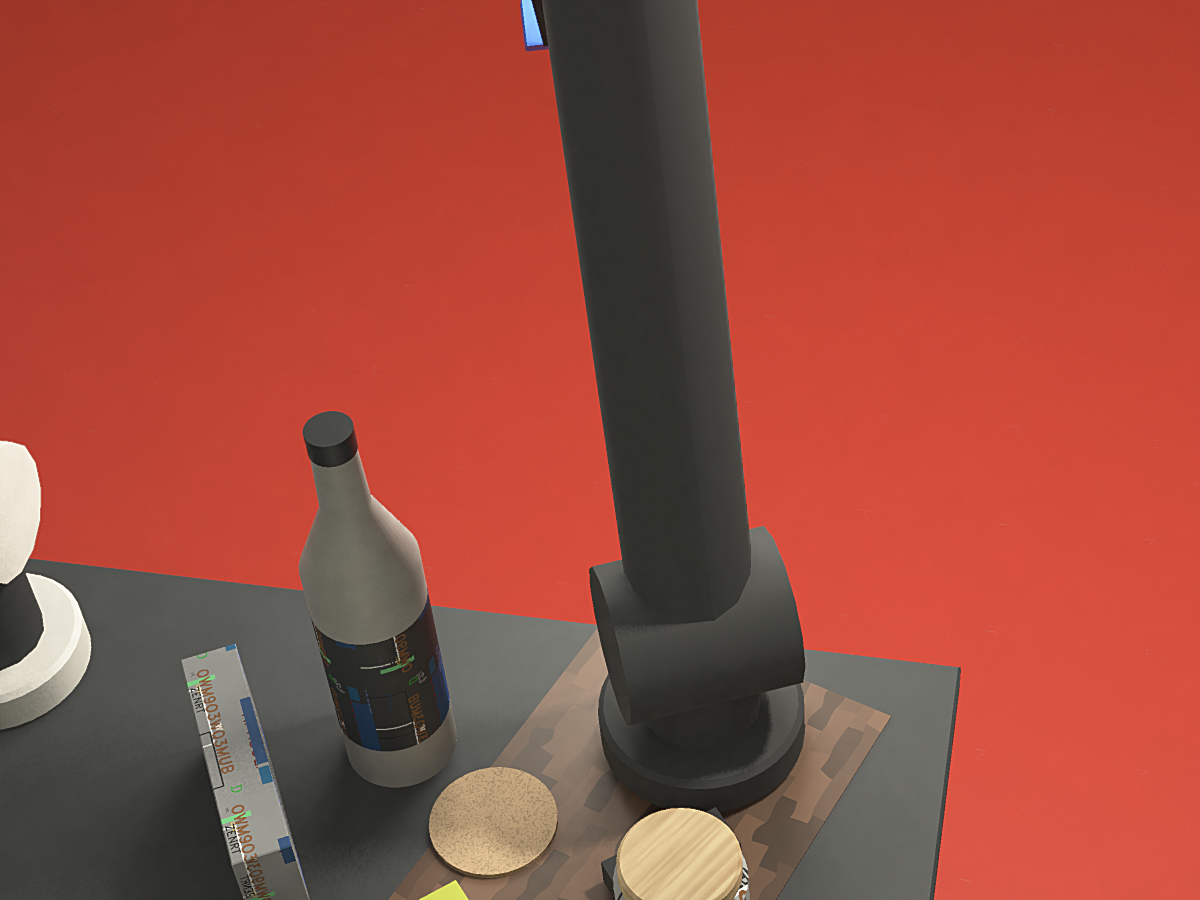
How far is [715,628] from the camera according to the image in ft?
4.218

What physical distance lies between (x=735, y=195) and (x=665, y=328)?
5.807 feet

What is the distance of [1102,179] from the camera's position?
9.402ft

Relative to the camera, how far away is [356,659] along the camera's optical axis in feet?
4.298

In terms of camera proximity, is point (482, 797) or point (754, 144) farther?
point (754, 144)

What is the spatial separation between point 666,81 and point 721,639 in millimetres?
372

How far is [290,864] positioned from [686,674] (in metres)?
0.269

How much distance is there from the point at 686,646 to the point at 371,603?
195 millimetres

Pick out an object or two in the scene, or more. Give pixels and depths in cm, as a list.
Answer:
- box [243,778]: 130.2 cm
- bottle [372,619]: 128.4 cm

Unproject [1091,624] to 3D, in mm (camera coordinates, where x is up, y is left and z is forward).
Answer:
(-194, -545, 2313)

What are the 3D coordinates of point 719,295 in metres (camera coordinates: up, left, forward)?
(0.087, -0.068, 1.178)

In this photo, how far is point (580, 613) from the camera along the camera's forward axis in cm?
238.2

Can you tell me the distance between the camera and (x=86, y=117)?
3.160 meters

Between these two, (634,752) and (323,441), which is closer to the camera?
(323,441)

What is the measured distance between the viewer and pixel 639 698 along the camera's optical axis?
1291mm

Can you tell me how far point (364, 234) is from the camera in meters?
2.906

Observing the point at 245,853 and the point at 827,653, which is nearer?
the point at 245,853

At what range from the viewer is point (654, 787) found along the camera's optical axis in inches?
53.46
